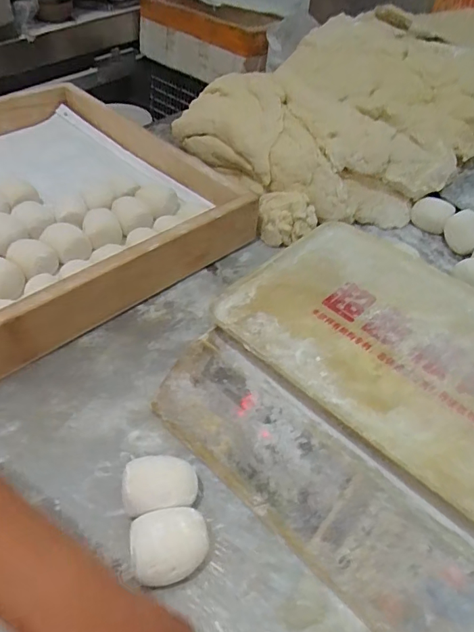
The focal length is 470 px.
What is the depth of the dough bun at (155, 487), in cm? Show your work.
Edge pixels: (121, 487), (198, 487)
Actual size: about 6.7 cm
Apparent size = 198 - 121 = 77 px
Depth = focal length * actual size / apparent size = 470 * 6.7 / 77 = 40.9 cm
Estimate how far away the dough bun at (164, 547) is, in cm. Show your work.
Edge pixels: (168, 508), (168, 586)
Actual size: about 6.2 cm
Apparent size = 586 - 508 = 78 px
Depth = focal length * actual size / apparent size = 470 * 6.2 / 78 = 37.4 cm
